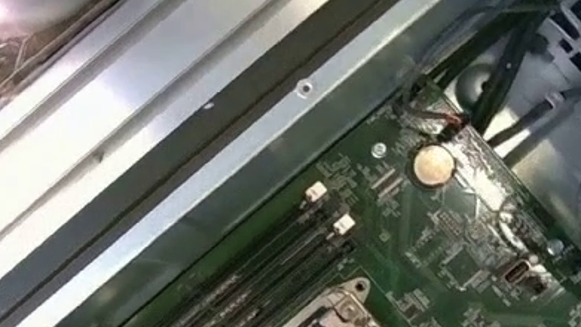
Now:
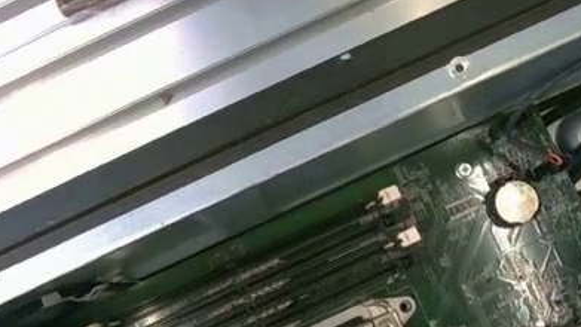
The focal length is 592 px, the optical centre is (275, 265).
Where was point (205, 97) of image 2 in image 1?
[133, 145]
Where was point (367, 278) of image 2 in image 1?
[319, 270]
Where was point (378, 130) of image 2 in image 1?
[253, 158]
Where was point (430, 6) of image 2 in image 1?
[312, 8]
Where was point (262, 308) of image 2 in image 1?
[233, 323]
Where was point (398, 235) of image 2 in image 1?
[335, 225]
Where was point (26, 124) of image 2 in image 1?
out of view
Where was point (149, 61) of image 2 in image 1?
[73, 128]
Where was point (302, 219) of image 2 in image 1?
[246, 233]
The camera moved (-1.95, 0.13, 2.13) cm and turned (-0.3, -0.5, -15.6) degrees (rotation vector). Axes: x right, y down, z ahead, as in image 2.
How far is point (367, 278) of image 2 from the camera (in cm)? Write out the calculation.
Same point in image 1: (319, 270)
Lens distortion: small
Without the rotation = (319, 270) rotated by (0.3, 0.5, 15.6) degrees = (322, 279)
Disparity in x = 322 - 367 = -45 px
Pixels from centre = 322 - 275 = 47 px
Depth = (focal length · move right - pixels from centre · move ahead) / disparity = (592 · (-1.95) - 47 · 2.13) / (-45) = (-1154.4 - 100.11) / (-45) = -1254.51 / (-45) = 27.9 cm
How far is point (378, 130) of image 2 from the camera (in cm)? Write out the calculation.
Same point in image 1: (253, 158)
Lens distortion: small
Without the rotation = (253, 158) rotated by (0.3, 0.5, 15.6) degrees = (288, 154)
Disparity in x = 288 - 378 = -90 px
Pixels from centre = 288 - 275 = 13 px
Depth = (focal length · move right - pixels from centre · move ahead) / disparity = (592 · (-1.95) - 13 · 2.13) / (-90) = (-1154.4 - 27.69) / (-90) = -1182.09 / (-90) = 13.1 cm
